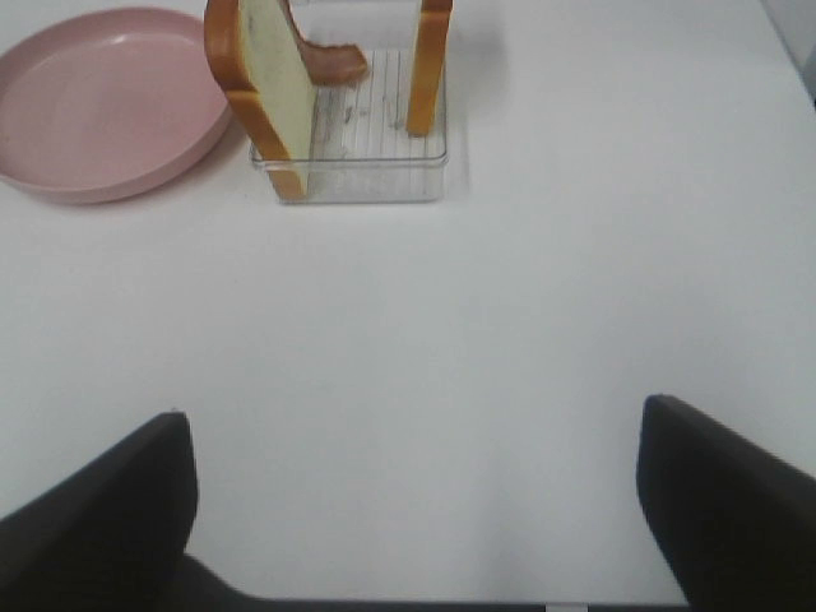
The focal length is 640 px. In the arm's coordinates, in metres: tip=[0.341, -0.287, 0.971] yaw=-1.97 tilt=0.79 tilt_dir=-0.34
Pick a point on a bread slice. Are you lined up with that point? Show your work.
Bread slice: pixel (429, 89)
Going straight down, the gripper lands at: (422, 529)
Error right in the image ~ 0.009 m
Error up in the image ~ 0.288 m
Image right, in the arm's axes = (cos(yaw), sin(yaw)) = (cos(-1.97), sin(-1.97)) = (-0.389, -0.921)
Image up, in the arm's axes = (-sin(yaw), cos(yaw)) = (0.921, -0.389)
Move = error right * image right + error up * image up = 0.009 * (-0.389, -0.921) + 0.288 * (0.921, -0.389) = (0.262, -0.120) m
Target = tip + move = (0.341, -0.287) + (0.262, -0.120) = (0.603, -0.407) m
Length of the move = sqrt(0.262**2 + (-0.120)**2) = 0.288 m
Lined up (within 0.02 m)? 0.288 >= 0.02, so no
